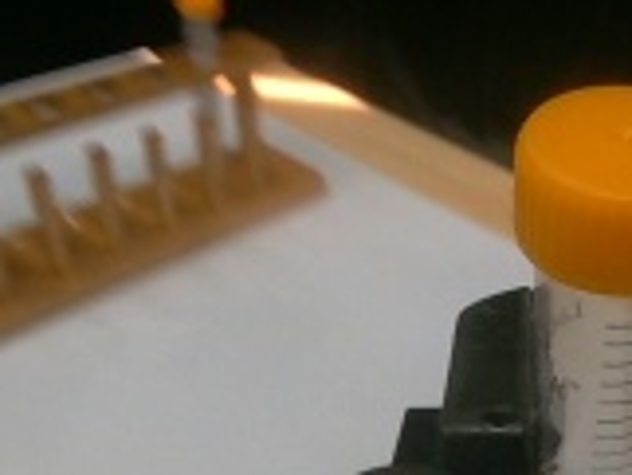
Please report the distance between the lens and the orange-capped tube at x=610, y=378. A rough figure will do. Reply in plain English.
The orange-capped tube at x=610, y=378 appears at a camera distance of 80 millimetres.
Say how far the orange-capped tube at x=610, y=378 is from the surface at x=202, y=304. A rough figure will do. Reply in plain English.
The orange-capped tube at x=610, y=378 and the surface at x=202, y=304 are 395 millimetres apart.
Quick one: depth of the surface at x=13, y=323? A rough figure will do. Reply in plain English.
The distance from the camera to the surface at x=13, y=323 comes out to 446 millimetres.
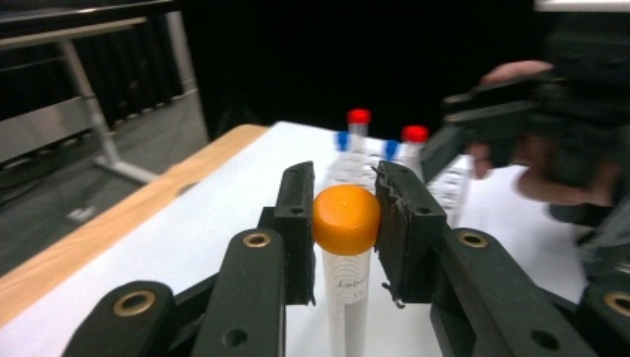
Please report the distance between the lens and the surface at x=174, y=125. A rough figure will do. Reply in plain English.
The surface at x=174, y=125 appears at a camera distance of 2158 millimetres.
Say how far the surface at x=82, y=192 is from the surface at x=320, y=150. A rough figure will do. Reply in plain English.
The surface at x=82, y=192 and the surface at x=320, y=150 are 1483 millimetres apart.
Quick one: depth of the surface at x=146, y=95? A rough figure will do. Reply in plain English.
The distance from the camera to the surface at x=146, y=95 comes out to 2252 millimetres.
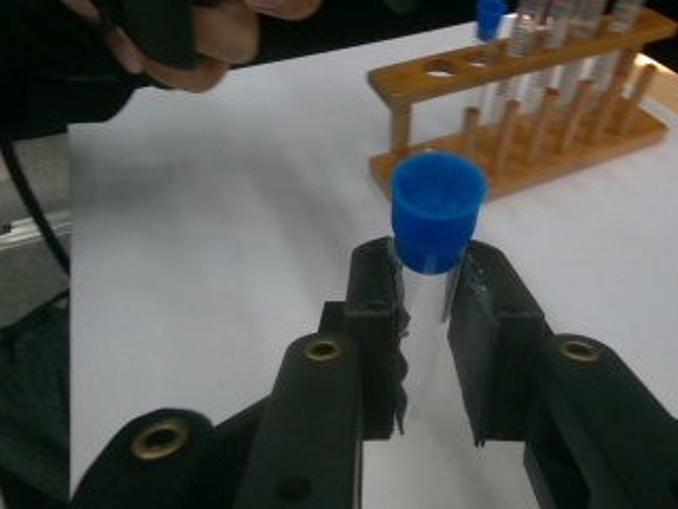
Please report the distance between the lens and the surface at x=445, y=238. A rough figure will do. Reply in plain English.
The surface at x=445, y=238 appears at a camera distance of 68 millimetres.
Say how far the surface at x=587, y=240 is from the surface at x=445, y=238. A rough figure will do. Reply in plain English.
The surface at x=587, y=240 and the surface at x=445, y=238 are 276 millimetres apart.
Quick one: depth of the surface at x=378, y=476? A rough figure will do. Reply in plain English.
The distance from the camera to the surface at x=378, y=476 comes out to 214 millimetres.
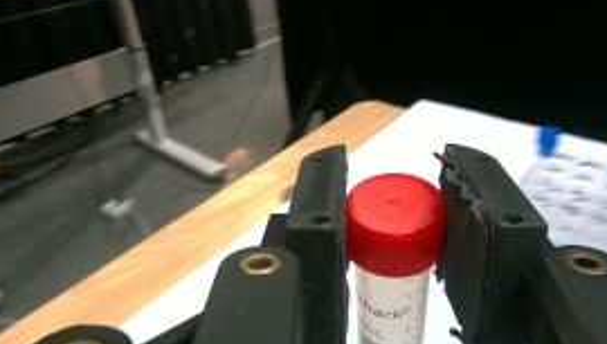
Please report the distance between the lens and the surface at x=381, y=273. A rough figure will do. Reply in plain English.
The surface at x=381, y=273 appears at a camera distance of 87 millimetres.
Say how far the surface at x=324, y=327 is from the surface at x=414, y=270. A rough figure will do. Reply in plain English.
The surface at x=324, y=327 and the surface at x=414, y=270 are 19 millimetres apart.
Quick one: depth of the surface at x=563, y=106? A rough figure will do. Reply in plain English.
The distance from the camera to the surface at x=563, y=106 comes out to 1027 millimetres.
